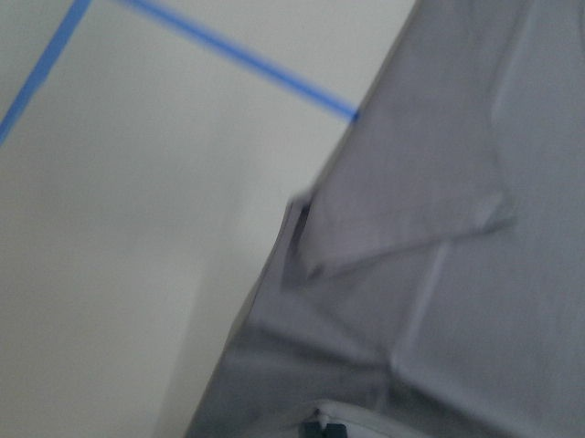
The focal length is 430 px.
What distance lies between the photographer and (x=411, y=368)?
0.289m

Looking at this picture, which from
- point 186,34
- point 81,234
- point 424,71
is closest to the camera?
point 81,234

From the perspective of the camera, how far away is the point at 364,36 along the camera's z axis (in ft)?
1.023

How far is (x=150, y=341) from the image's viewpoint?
26.2cm

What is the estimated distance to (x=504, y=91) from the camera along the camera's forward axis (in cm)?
32.8

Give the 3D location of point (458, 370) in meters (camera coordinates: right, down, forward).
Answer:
(0.115, 0.104, 0.295)

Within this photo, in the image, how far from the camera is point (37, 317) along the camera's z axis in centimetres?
25.2

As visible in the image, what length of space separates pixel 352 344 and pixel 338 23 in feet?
0.749

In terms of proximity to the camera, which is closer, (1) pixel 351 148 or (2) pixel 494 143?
(1) pixel 351 148

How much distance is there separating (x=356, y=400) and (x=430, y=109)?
21.2cm

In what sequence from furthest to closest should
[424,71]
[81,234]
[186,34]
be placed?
[424,71]
[186,34]
[81,234]

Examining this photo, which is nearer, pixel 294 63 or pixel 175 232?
pixel 175 232

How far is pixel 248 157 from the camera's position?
0.938 feet

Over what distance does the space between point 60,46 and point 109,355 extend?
199 millimetres

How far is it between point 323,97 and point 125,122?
0.134 m

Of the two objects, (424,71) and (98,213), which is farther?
(424,71)

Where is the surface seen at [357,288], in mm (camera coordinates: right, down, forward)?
(44, 46, 289)

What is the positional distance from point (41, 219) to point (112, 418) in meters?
0.128

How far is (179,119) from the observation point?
280 mm

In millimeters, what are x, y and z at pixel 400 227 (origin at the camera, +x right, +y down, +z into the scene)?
(76, 4, 300)

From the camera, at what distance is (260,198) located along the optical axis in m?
0.284

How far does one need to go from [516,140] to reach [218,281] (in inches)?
9.72

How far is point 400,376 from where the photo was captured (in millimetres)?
286
